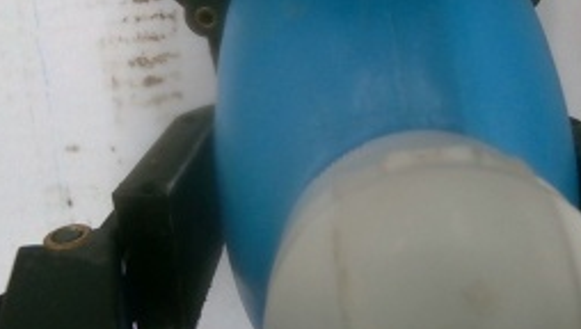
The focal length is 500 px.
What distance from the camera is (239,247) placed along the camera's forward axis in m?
0.08

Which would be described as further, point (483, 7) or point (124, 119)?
point (124, 119)

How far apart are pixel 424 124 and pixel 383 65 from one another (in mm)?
11

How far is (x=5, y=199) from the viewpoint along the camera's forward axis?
29.9cm

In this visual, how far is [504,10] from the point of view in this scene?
0.07 m

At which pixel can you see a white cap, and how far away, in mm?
[447,286], 52 mm

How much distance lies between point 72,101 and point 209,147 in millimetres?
221

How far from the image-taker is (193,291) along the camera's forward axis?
0.08m

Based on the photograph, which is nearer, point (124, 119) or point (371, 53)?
point (371, 53)

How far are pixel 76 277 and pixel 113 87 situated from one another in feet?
0.75

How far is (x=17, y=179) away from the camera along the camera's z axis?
0.29m

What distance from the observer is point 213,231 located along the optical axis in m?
0.09

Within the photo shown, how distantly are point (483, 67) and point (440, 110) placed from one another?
11mm

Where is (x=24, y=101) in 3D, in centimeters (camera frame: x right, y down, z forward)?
(-14.8, -3.6, 28.5)

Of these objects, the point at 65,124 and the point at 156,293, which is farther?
the point at 65,124

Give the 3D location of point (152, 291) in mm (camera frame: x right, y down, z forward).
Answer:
(-21, 19, 80)

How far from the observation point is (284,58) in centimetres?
7.6

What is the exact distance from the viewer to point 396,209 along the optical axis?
0.06 meters
